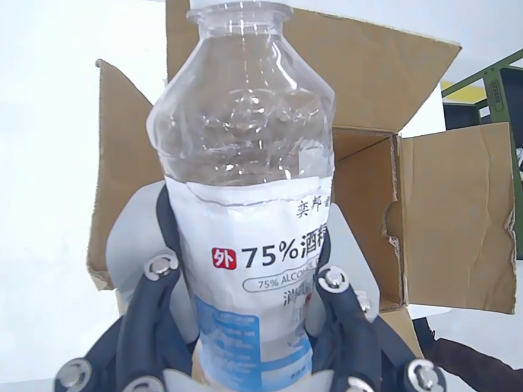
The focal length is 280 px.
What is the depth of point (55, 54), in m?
0.423
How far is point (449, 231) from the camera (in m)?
0.349
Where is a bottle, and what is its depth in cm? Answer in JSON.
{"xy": [241, 126], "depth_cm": 7.8}
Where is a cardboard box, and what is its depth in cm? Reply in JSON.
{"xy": [429, 206], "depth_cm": 36.3}
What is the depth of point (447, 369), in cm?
107.6
